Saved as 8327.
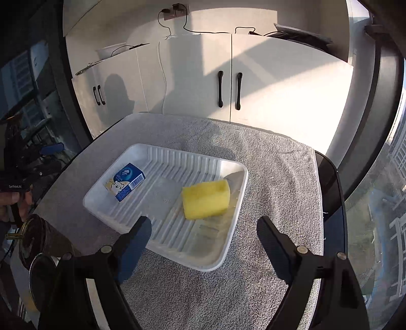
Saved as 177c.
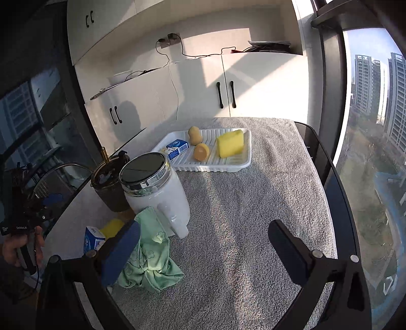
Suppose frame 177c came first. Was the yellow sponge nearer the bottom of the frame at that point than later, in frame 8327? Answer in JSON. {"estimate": "no"}
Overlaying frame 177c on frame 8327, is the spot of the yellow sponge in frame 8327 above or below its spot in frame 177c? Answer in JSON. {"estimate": "below"}
